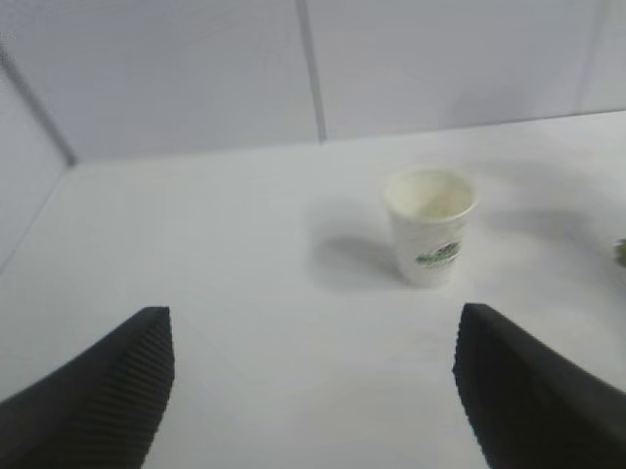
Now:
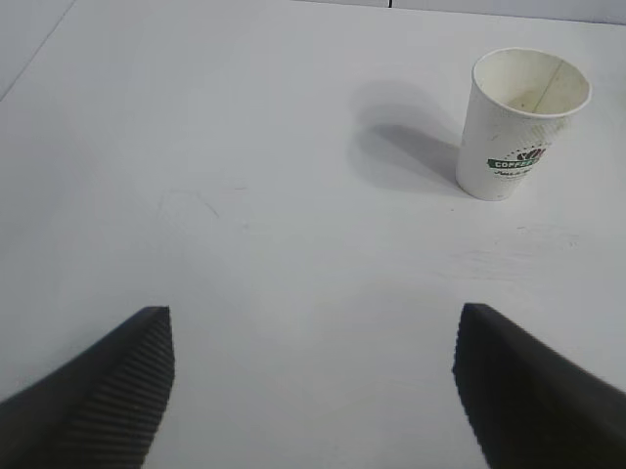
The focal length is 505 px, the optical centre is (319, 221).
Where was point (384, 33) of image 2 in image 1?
[324, 164]
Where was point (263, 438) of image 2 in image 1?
out of view
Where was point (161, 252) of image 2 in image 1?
hidden
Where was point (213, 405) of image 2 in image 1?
out of view
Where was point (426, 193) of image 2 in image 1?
[377, 293]
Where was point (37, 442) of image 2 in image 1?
on the gripper
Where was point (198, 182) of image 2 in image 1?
hidden
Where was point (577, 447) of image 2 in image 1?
on the gripper
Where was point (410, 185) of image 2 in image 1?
[362, 288]
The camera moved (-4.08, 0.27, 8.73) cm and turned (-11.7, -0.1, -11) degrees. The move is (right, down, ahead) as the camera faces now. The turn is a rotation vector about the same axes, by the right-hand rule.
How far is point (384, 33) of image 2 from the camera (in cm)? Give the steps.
In image 1: (324, 164)
Lens distortion: small
Without the rotation = (324, 164) rotated by (11.7, 0.1, 11) degrees = (347, 58)
Disparity in x = 347 - 384 = -37 px
Pixels from centre = 347 - 319 = 28 px
Depth = (focal length * move right - pixels from centre * move ahead) / disparity = (505 * (-4.08) - 28 * 8.73) / (-37) = (-2060.4 - 244.44) / (-37) = -2304.84 / (-37) = 62.3 cm
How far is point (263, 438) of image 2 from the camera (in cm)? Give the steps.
In image 1: out of view, so can't triangulate
Depth by eye ~ 34.1 cm
